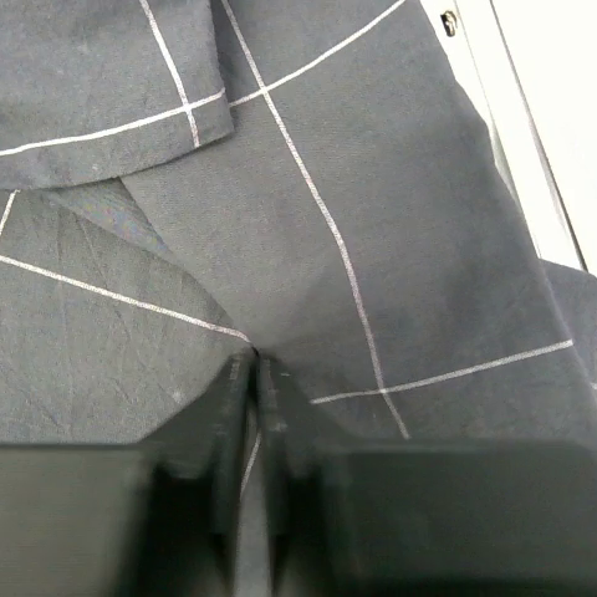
With respect to the fingers, the cloth near (116, 193) is located on the left.
The forward offset of the cloth near (116, 193) from the gripper's fingertips along the tool axis is 3.2 cm.
